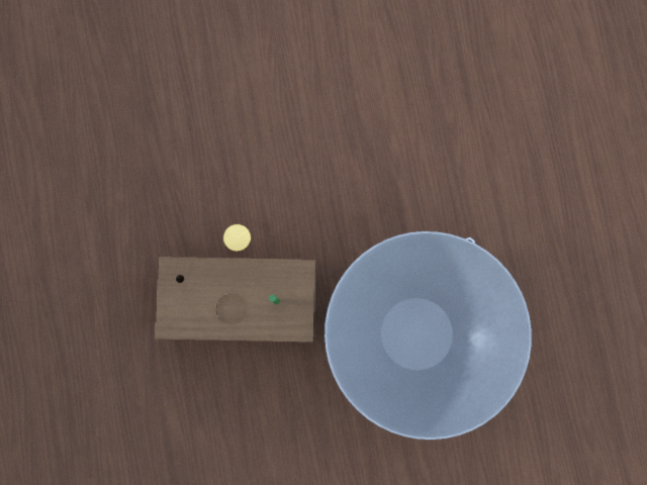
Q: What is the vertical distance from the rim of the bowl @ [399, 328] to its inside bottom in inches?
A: 2.9
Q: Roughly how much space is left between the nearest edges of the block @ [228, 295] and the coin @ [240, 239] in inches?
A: 0.5
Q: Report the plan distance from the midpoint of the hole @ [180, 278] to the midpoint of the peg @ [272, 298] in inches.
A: 3.3
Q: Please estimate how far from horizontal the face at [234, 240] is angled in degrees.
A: 0
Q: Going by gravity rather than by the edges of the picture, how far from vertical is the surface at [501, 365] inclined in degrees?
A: 31
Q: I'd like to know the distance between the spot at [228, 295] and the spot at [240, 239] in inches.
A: 3.1
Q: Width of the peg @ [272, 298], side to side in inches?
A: 0.2
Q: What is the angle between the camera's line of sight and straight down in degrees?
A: 7
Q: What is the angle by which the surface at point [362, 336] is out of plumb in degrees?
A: 48
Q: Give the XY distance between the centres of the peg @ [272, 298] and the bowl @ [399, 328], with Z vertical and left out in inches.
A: 5.0
